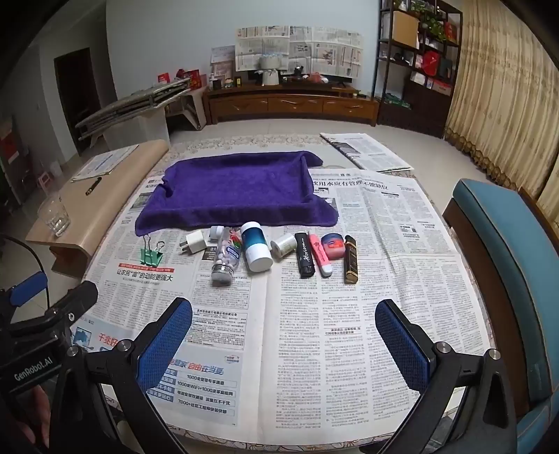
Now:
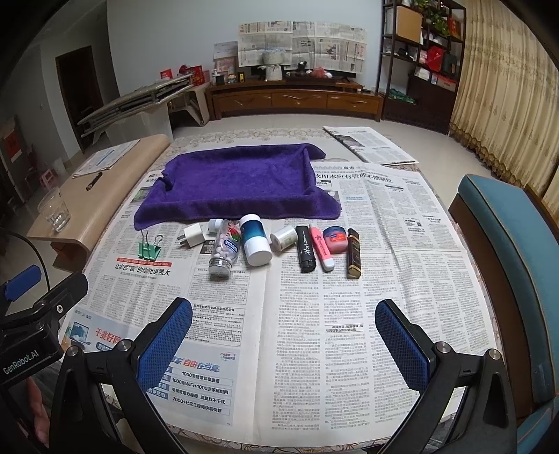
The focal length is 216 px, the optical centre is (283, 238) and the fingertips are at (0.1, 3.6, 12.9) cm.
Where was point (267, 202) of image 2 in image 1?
[266, 209]
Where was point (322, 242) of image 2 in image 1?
[320, 248]
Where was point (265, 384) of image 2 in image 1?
[268, 385]
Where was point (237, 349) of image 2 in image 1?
[240, 352]
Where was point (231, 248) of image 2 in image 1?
[233, 254]
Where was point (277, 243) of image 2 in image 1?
[278, 249]
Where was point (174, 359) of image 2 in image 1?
[178, 362]
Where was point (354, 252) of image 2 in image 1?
[351, 258]
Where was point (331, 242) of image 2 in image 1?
[329, 248]
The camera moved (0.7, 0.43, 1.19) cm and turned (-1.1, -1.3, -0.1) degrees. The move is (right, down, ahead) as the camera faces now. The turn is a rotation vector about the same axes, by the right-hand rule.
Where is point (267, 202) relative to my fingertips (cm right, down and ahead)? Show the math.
Same point in image 1: (266, 209)
Lens distortion: small
With the camera's turn undone = (266, 209) rotated by (1.1, 1.3, 0.1) degrees = (271, 205)
Shift in x = 271 - 267 = 4 px, too small to triangulate
Depth by eye: about 34.9 cm
Right of the camera: about -2.7 cm
Down from the camera: about -6.0 cm
Offset = (right, down, depth) - fingertips = (-2.7, -6.0, 34.9) - (0.1, 3.6, 12.9) = (-2.8, -9.6, 22.0) cm
Would the fingertips close on that exact spot? no
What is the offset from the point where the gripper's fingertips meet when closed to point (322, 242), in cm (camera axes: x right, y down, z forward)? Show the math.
Same point in image 1: (320, 248)
Lens distortion: small
With the camera's turn undone = (320, 248) rotated by (1.1, 1.3, 0.1) degrees = (325, 244)
Shift in x = 325 - 322 = 3 px, too small to triangulate
Depth by eye: about 32.0 cm
Right of the camera = (x - centre x) * depth / focal length = (322 - 283) * 32.0 / 216 = 5.8 cm
Down from the camera = (y - centre y) * depth / focal length = (242 - 238) * 32.0 / 216 = 0.6 cm
Offset = (right, down, depth) - fingertips = (5.8, 0.6, 32.0) - (0.1, 3.6, 12.9) = (5.7, -3.0, 19.1) cm
Would the fingertips close on that exact spot? no
